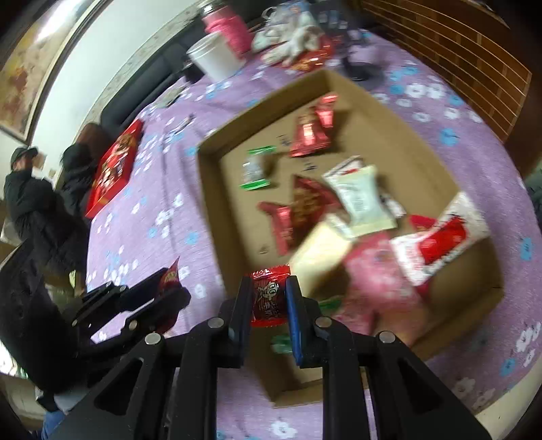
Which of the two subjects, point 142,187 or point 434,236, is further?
point 142,187

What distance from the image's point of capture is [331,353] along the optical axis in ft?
0.200

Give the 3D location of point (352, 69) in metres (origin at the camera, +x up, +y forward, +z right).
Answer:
(0.232, 0.221, 0.122)

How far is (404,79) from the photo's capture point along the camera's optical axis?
177 millimetres

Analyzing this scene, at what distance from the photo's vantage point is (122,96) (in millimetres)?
1068

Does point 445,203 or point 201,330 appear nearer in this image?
point 201,330

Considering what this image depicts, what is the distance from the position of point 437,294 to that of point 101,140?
209.1 centimetres

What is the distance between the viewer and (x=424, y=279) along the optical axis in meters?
0.116

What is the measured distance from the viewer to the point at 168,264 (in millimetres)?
273

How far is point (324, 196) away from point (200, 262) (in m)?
0.164

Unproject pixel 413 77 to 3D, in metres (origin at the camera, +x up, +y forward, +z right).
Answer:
(0.194, 0.166, 0.186)

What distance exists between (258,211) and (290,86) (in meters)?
0.165

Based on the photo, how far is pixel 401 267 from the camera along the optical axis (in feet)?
0.416

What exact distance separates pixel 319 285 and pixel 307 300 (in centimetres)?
6.6

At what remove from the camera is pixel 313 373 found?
0.149m

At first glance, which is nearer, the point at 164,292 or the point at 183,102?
the point at 164,292

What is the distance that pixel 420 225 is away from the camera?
0.441 feet

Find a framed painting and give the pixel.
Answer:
[27, 68]
